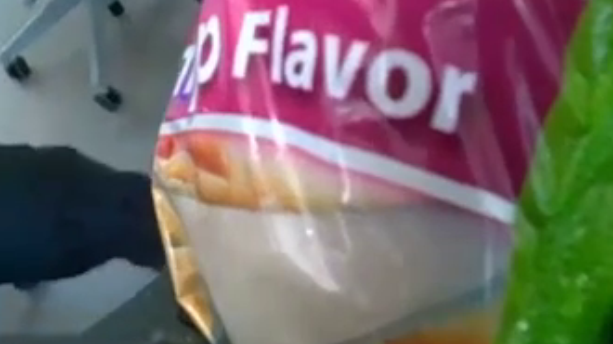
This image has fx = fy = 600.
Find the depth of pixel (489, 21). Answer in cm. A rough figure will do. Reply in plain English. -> From the lens, pixel (489, 21) is about 6 centimeters away.
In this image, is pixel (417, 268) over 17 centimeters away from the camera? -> no
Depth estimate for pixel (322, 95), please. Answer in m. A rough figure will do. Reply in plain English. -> Relative to the camera, pixel (322, 95) sits at a depth of 0.07 meters.
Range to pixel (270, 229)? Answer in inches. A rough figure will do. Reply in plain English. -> Pixel (270, 229) has a depth from the camera of 3 inches.
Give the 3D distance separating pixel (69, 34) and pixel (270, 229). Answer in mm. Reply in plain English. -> Taking depth into account, pixel (69, 34) and pixel (270, 229) are 1640 millimeters apart.
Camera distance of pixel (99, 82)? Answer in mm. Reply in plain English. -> The depth of pixel (99, 82) is 1367 millimeters.
